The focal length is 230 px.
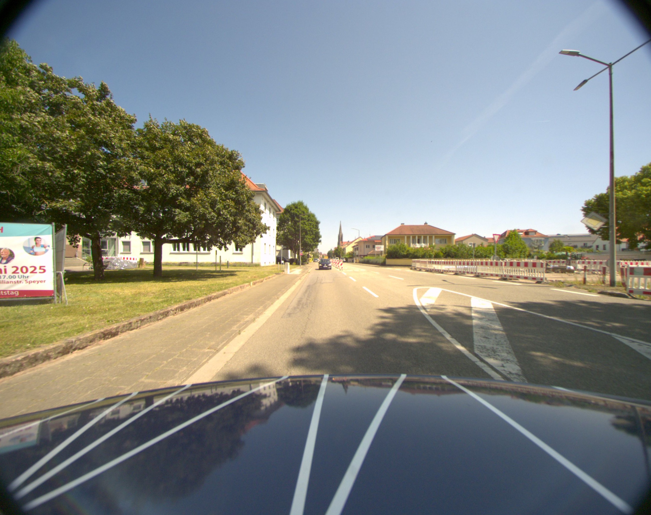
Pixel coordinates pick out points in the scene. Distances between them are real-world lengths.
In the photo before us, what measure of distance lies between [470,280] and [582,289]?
4.83 m

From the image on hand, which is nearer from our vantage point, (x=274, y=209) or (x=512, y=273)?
(x=512, y=273)

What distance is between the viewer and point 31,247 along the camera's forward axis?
529 centimetres

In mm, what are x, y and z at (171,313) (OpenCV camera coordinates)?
(-3772, 1303, 5547)

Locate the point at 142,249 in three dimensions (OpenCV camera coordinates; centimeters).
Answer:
(-2495, -140, 3086)

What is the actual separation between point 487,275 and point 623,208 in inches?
1037

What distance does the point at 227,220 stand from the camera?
1146 centimetres

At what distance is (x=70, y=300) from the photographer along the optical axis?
6870 millimetres

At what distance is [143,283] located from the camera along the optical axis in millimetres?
12832

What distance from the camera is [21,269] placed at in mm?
5276

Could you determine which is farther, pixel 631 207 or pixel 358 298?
pixel 631 207

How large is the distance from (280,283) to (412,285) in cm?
757

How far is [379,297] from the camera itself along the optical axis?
30.1 feet

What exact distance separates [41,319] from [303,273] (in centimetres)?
1868

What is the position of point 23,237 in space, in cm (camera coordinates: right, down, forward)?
(-699, -53, 527)

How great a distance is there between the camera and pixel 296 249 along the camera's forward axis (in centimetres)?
4590

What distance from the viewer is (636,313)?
585 cm

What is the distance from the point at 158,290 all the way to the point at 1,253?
429cm

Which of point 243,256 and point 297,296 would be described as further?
point 243,256

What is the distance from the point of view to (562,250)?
4582cm

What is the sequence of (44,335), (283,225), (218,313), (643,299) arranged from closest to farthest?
(44,335), (218,313), (643,299), (283,225)

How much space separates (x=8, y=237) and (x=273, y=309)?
6.35m

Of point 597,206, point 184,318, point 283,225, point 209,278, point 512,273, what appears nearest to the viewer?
point 184,318
